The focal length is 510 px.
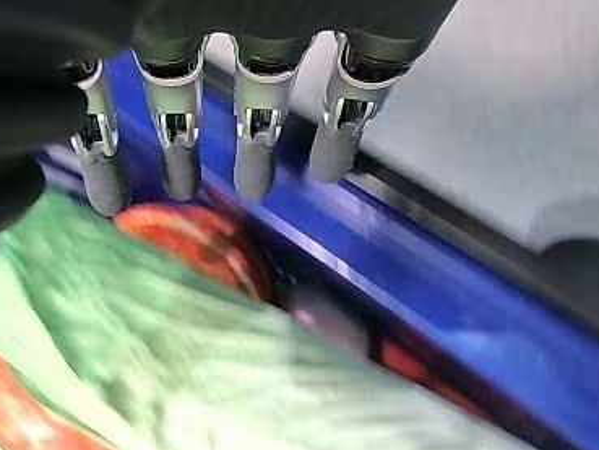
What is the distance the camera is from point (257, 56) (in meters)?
0.127

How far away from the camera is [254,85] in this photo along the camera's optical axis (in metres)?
0.146

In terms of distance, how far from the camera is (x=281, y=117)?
161mm

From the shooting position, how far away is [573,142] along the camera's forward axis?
58.6 centimetres

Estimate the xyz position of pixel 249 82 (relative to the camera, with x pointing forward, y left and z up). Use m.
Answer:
(0.145, 0.014, 0.037)

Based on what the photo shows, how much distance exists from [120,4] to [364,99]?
0.095m

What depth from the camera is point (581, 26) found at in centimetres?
60.8

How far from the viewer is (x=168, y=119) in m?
0.148

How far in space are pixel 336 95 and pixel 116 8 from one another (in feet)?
0.311

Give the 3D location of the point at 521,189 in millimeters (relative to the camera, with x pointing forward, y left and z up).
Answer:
(580, -218, 31)

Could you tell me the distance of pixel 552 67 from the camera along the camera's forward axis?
60.3cm

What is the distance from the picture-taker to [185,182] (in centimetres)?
16.9

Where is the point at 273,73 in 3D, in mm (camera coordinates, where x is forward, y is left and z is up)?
(142, 7, 38)

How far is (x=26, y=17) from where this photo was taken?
4.6cm
